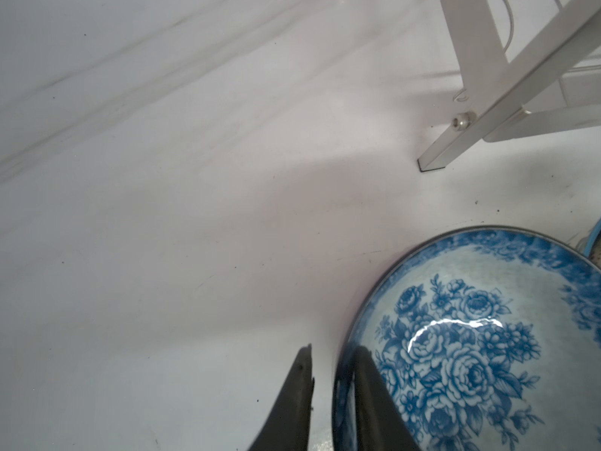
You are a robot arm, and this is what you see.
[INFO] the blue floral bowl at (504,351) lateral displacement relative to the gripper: Right by 7.8 cm.
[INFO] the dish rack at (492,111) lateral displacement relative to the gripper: Right by 7.5 cm.
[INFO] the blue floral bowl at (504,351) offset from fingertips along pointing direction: 1.5 cm.
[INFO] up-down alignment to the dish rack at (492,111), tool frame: Up by 7.6 cm.
